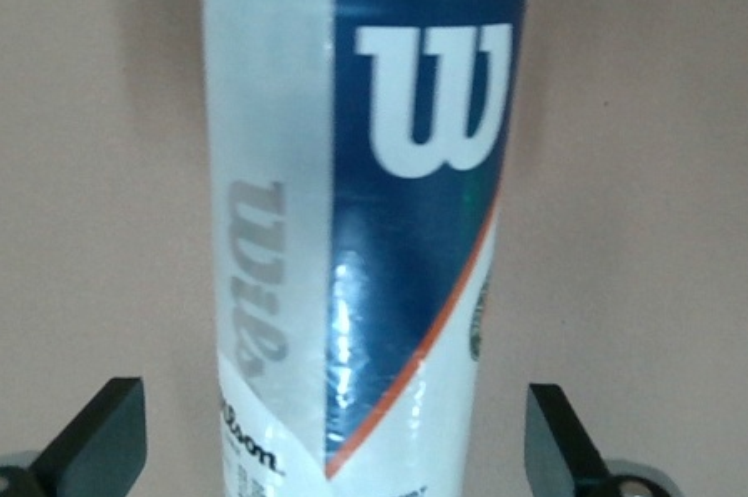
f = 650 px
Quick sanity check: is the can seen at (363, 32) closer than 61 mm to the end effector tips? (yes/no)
no
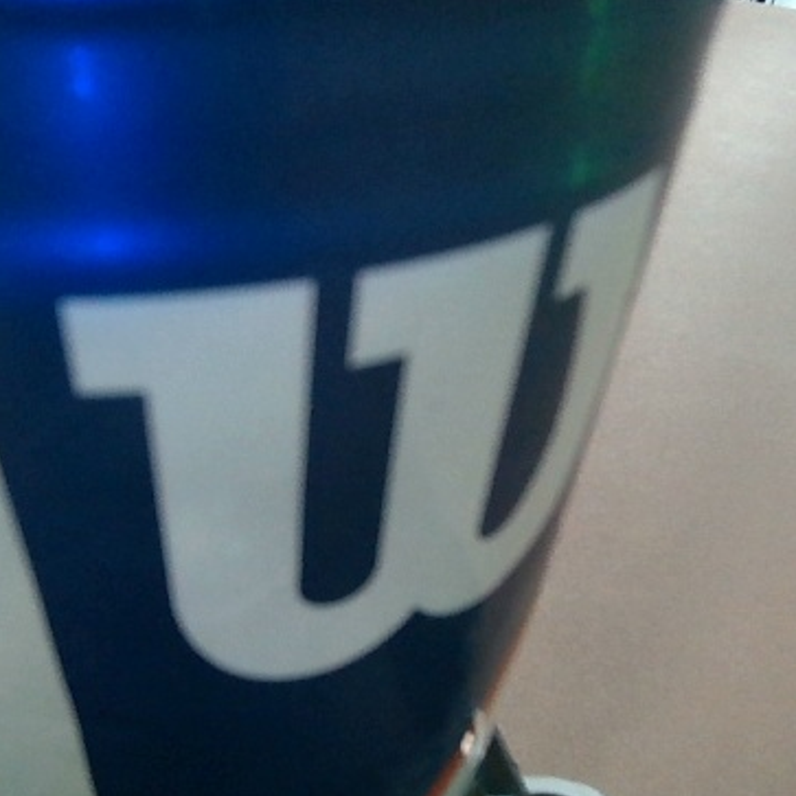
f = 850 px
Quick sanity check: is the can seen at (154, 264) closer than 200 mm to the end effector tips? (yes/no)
yes
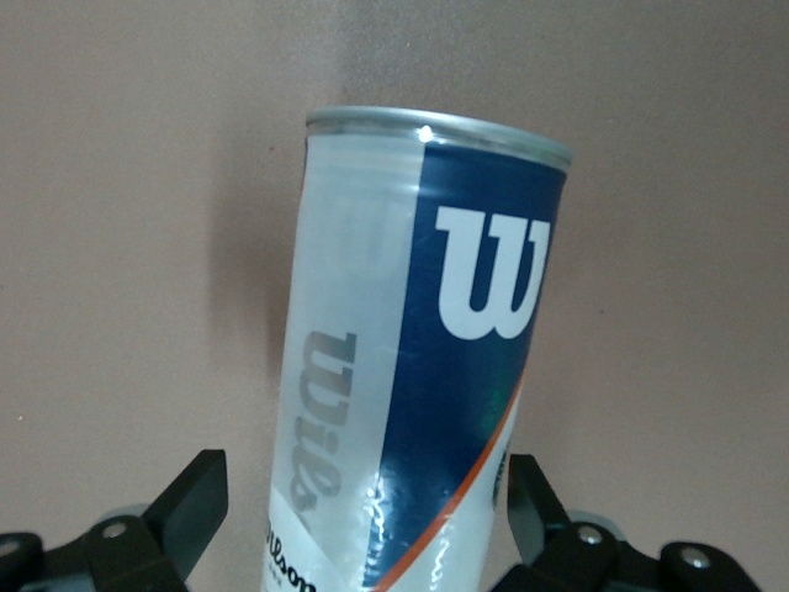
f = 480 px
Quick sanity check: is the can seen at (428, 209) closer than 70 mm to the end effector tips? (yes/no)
no
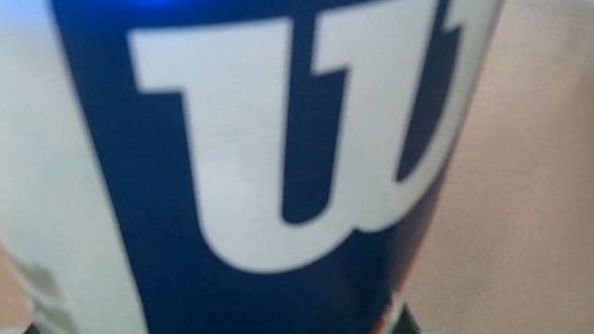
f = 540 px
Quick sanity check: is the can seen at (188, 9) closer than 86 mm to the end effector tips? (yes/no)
no
